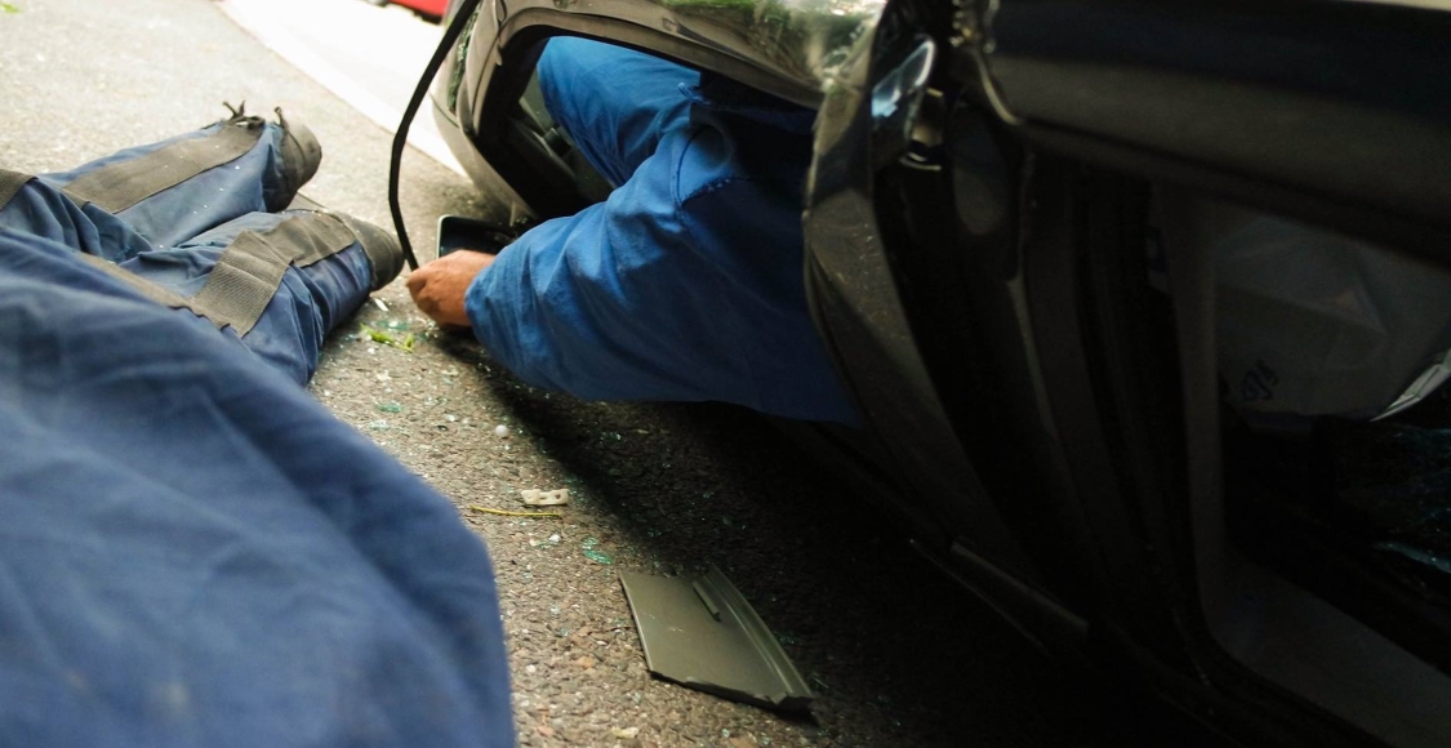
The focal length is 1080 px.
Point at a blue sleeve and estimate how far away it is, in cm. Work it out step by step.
Pixel: (664, 292)
Edge pixels: (471, 285), (804, 301)
Size in the image = √((804 - 471)² + (301 - 285)²) = 333 px
True size ≈ 33.5 cm
Distance from the camera = focal length × true size / size in the image = 1080 × 33.5 / 333 = 108.6 cm
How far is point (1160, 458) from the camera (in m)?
0.868
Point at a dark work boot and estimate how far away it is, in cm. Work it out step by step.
Pixel: (298, 152)
Edge pixels: (280, 107), (297, 194)
Size in the image = √((297 - 280)² + (194 - 107)²) = 89 px
True size ≈ 13.1 cm
Distance from the camera = focal length × true size / size in the image = 1080 × 13.1 / 89 = 159.0 cm
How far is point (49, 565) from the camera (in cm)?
64.8
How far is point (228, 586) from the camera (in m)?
0.675
